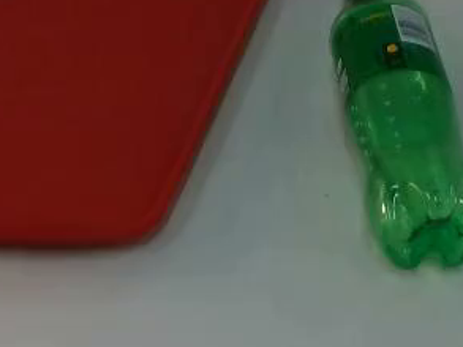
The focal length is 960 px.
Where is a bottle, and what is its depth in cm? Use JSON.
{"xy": [427, 201], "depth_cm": 46.5}
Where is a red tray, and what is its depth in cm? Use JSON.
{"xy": [37, 65], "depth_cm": 60.5}
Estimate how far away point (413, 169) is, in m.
0.48
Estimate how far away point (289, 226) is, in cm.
51.7
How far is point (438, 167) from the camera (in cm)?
47.7
